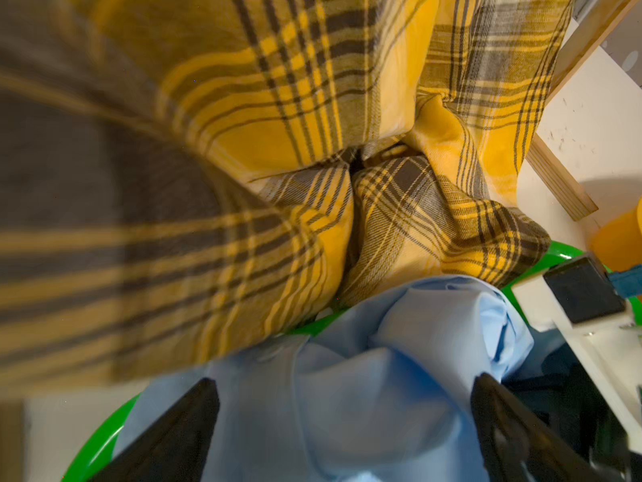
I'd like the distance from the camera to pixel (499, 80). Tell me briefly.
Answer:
It's 0.246 m away.
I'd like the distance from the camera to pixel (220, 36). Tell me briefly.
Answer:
It's 0.085 m away.
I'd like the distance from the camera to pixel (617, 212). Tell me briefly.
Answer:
It's 0.303 m away.
